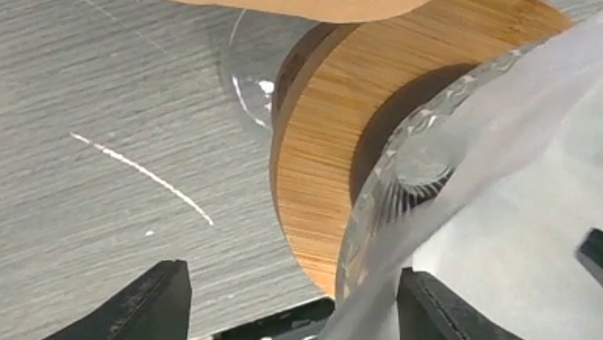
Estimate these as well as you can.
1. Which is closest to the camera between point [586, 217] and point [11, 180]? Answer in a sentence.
It looks like point [586, 217] is nearer.
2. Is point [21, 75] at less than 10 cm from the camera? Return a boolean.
False
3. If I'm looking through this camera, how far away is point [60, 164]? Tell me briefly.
30.9 cm, roughly.
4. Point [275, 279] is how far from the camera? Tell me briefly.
Approximately 35.6 cm.
